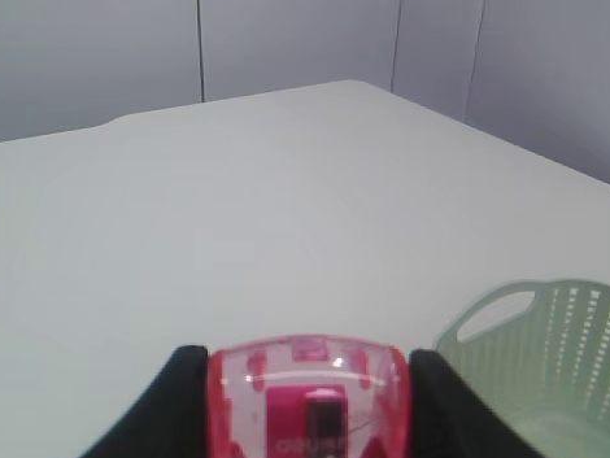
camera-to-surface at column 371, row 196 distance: 66.6 cm
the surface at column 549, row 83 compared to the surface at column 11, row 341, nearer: the surface at column 11, row 341
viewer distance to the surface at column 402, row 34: 109.8 cm
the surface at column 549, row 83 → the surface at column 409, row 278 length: 46.2 cm
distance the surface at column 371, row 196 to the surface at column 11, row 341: 37.1 cm
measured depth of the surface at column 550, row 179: 72.3 cm
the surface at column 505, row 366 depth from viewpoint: 38.4 cm
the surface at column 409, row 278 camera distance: 53.3 cm
